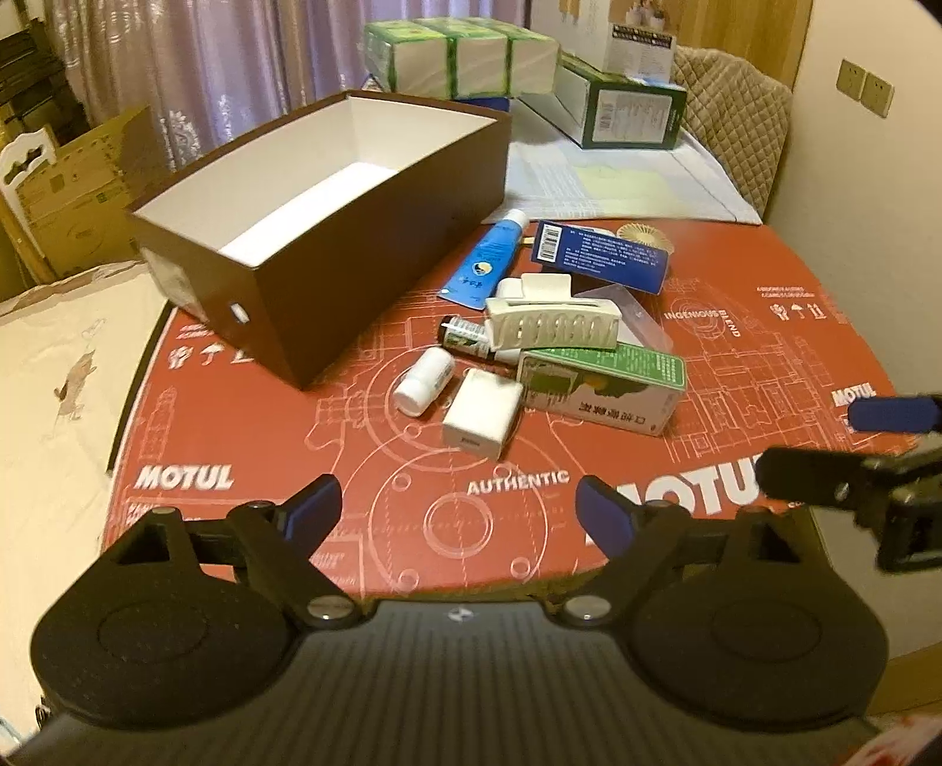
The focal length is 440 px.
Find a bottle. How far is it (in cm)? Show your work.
Pixel: (424, 380)
Endpoints: (398, 411), (449, 352)
Size in the image = √((449 - 398)² + (411 - 352)²) = 78 px
Physical size ≈ 5.6 cm
Depth = focal length · physical size / size in the image = 440 · 5.6 / 78 = 31.6 cm
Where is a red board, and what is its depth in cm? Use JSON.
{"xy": [766, 366], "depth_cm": 34.8}
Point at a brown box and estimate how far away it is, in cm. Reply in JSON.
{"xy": [330, 236], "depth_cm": 27.9}
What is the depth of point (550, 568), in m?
0.24
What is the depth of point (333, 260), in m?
0.29
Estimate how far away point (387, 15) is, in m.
1.14
